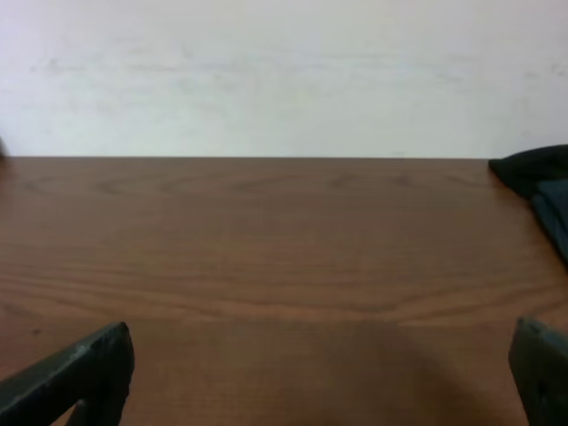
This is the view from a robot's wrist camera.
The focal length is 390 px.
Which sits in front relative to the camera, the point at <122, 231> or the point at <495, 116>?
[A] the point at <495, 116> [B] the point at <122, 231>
B
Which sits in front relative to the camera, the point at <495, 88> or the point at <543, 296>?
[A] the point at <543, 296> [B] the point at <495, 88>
A
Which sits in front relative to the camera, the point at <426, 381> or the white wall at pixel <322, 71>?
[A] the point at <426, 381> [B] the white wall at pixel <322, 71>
A
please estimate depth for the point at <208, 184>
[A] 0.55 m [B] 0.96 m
A
